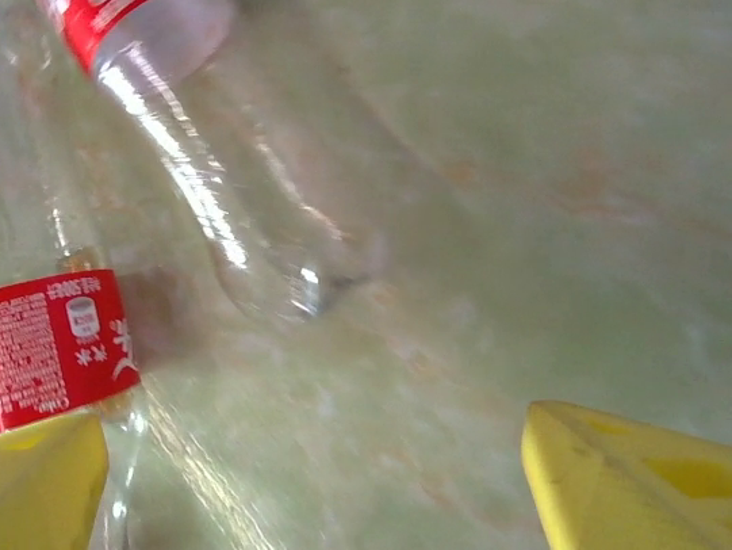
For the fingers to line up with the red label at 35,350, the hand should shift 4 in left.
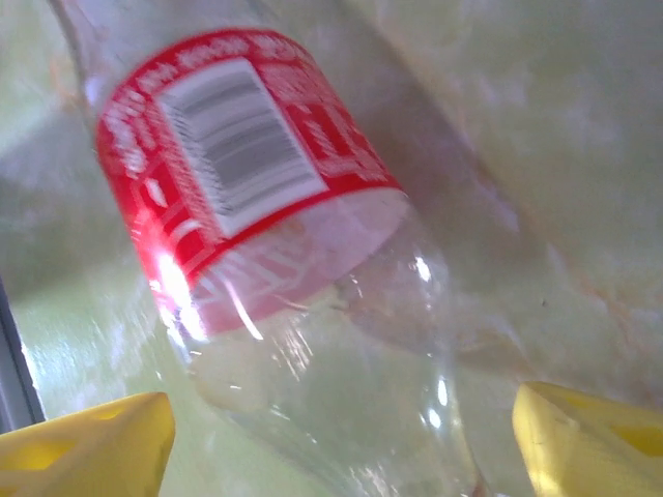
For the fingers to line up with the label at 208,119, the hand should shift 1 in left.
